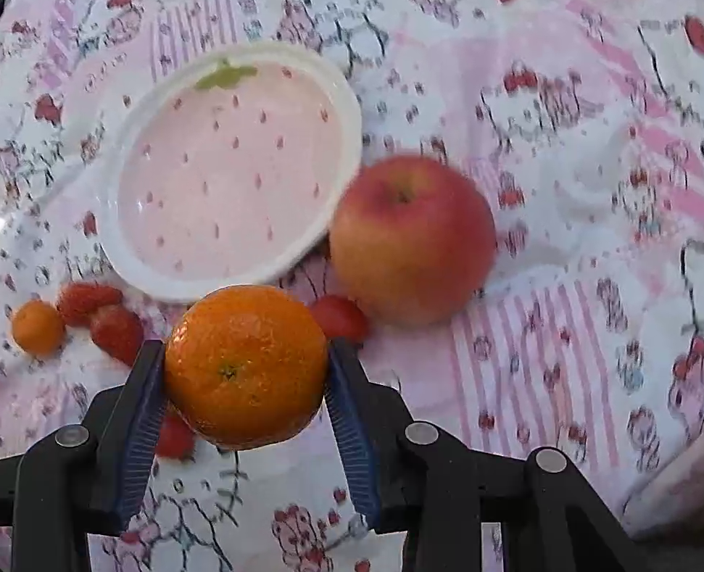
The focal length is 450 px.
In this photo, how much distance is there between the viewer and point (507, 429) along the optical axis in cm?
19.7

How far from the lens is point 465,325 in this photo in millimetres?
223

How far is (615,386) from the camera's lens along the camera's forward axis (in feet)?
0.594

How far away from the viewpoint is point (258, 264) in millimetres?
263

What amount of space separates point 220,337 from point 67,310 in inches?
9.37

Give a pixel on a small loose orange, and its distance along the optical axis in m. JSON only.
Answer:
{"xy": [38, 327], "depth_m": 0.277}

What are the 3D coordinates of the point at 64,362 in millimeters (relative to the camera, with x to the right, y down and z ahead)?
(-202, 61, 271)

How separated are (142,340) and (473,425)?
197 millimetres

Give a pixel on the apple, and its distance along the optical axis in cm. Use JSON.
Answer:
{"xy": [413, 238], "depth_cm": 18.6}

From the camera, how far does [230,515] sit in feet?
0.732

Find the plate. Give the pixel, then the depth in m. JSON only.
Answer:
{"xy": [341, 104], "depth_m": 0.268}

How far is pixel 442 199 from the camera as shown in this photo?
0.188 metres

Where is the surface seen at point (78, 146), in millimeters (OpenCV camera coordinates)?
(-246, -126, 337)

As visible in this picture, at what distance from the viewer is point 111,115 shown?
12.74 inches

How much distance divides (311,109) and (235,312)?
0.738 ft

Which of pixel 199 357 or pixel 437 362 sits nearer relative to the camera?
pixel 199 357

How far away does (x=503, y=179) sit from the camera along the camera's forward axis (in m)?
0.233

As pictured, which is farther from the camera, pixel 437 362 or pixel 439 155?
pixel 439 155

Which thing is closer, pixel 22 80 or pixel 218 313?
pixel 218 313

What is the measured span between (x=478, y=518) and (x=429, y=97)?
0.813 feet
